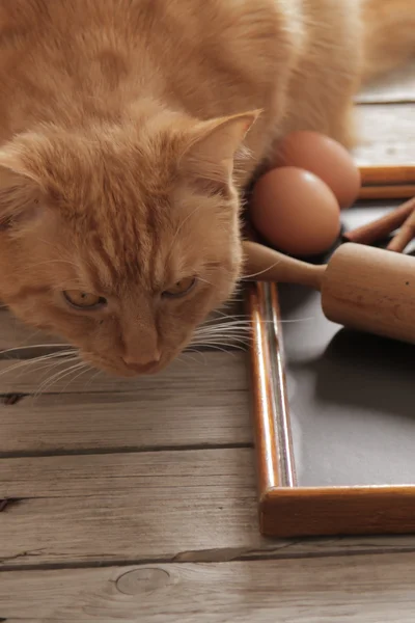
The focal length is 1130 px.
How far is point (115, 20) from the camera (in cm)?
51.9
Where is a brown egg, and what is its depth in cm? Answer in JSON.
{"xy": [296, 211], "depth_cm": 57.3}
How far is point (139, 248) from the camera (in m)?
0.467
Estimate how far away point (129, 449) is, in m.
0.506
